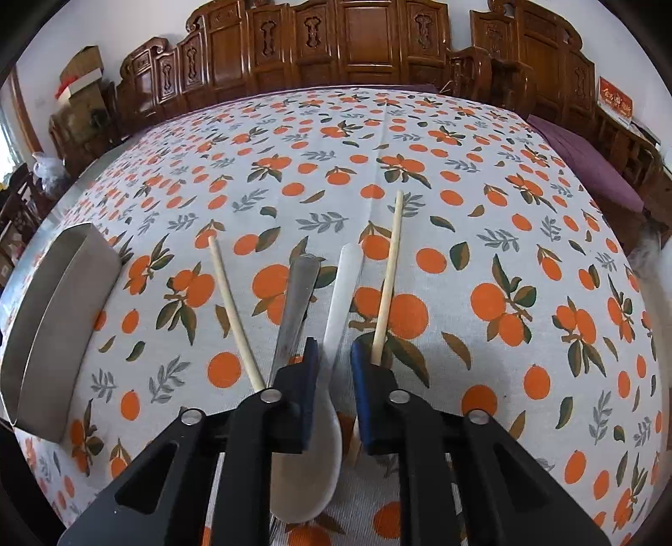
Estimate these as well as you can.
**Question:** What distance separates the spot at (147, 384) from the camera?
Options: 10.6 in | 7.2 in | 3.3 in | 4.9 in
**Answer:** 4.9 in

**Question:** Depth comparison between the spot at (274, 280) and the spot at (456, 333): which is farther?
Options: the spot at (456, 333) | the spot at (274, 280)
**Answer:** the spot at (274, 280)

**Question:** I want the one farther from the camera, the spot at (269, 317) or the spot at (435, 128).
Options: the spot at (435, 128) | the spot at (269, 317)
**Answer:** the spot at (435, 128)

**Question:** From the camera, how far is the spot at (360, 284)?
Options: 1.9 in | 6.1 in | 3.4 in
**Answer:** 6.1 in

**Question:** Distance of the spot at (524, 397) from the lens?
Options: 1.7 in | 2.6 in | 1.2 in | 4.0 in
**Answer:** 4.0 in

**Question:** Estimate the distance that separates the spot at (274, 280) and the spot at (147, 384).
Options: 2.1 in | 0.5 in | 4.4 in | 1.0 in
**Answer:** 4.4 in

